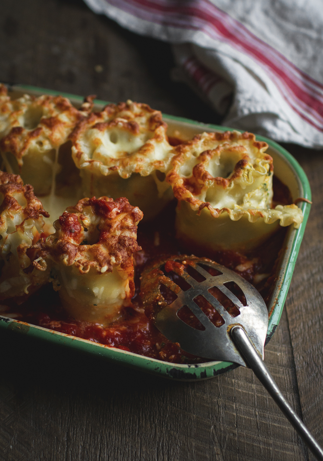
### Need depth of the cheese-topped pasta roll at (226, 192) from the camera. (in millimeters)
412 millimeters

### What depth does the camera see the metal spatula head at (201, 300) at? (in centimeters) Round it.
41 centimeters

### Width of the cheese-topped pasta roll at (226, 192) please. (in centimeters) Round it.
8 centimeters

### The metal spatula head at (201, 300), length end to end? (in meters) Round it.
0.09 meters

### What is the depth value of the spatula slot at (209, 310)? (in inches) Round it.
16 inches

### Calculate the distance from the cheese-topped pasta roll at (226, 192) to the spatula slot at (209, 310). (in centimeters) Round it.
8 centimeters

